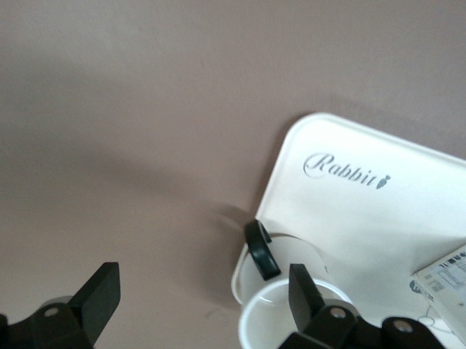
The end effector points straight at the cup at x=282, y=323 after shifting 0.060 m right and 0.073 m down.
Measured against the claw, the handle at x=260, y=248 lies right.
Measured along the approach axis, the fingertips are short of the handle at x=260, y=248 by 0.069 m.
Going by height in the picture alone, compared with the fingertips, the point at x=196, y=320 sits lower.
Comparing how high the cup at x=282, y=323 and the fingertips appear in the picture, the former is lower.
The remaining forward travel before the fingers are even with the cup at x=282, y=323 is 0.074 m.
